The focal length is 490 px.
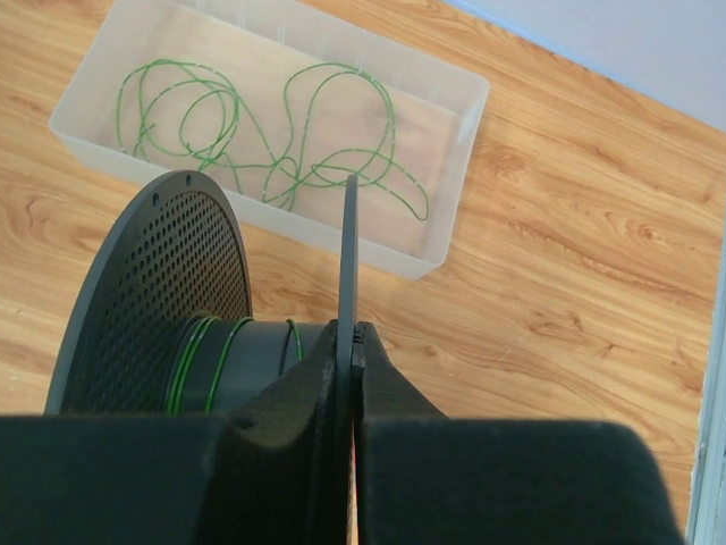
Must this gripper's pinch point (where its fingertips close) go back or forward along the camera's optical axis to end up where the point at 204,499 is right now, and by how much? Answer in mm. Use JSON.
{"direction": "back", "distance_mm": 117}

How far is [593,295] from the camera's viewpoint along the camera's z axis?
1.454ft

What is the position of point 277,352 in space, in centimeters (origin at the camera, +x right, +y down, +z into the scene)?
(-3.1, 2.9, 17.6)

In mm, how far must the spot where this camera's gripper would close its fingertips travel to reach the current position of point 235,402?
50

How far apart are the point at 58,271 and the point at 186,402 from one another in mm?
264

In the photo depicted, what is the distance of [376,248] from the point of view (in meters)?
0.359

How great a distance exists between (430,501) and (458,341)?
38.9cm

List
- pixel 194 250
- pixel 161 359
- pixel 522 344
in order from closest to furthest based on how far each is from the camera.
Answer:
pixel 161 359, pixel 194 250, pixel 522 344

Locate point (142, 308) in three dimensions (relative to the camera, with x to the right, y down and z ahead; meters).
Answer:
(-0.064, 0.010, 0.143)

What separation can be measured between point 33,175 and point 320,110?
0.231 m

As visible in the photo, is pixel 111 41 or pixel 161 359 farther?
pixel 111 41

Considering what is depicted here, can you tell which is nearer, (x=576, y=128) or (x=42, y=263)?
(x=42, y=263)

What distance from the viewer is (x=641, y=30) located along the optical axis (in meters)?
0.442

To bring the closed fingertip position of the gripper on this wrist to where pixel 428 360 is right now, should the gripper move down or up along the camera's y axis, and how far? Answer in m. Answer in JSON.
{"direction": "down", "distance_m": 0.054}

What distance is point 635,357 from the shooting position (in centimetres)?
43.8

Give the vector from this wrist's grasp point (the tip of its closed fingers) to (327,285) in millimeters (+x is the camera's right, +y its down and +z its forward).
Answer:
(-26, -8, 249)

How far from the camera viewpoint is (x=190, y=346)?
6.63 inches

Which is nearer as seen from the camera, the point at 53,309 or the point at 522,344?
the point at 53,309

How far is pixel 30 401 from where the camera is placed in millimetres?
340

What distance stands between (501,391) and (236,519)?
0.396 m

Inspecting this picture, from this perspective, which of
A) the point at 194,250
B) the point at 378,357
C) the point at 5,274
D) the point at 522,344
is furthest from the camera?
the point at 522,344

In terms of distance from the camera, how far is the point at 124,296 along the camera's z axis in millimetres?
135

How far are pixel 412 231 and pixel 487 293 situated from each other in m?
0.085

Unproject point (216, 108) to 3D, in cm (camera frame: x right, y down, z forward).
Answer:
(-12.3, -13.7, 40.9)

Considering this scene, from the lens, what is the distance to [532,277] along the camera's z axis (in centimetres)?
43.5

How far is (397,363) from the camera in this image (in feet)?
1.296

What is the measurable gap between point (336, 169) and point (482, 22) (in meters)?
0.230
